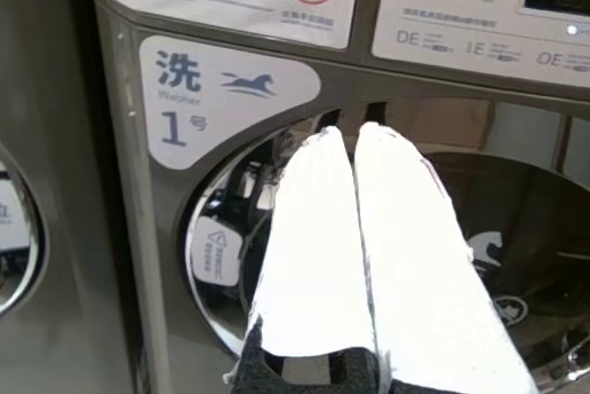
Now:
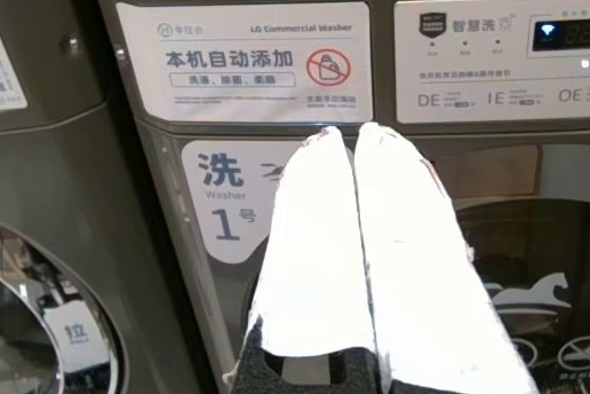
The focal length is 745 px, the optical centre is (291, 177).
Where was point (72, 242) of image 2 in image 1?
[7, 117]
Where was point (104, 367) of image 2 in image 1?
[23, 251]
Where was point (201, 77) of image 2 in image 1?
out of view
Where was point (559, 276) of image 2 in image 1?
[495, 235]
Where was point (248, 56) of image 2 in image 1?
out of view
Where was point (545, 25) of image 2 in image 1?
out of view
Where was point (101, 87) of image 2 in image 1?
out of view
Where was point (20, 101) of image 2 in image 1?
out of view
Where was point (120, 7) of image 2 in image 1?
out of view
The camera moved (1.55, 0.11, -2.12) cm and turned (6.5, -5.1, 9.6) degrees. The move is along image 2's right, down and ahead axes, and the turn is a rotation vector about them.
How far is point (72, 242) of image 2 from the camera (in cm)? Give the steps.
In image 1: (7, 117)
Lens distortion: small
Corrected for the turn = (7, 117) rotated by (-6.5, 5.1, -9.6) degrees = (81, 243)
Disparity in x = 81 - 72 = 9 px, too small to triangulate
Estimated depth ≈ 73.7 cm
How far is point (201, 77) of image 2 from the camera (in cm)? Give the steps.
In image 1: out of view, so can't triangulate
Estimated depth ≈ 57.0 cm
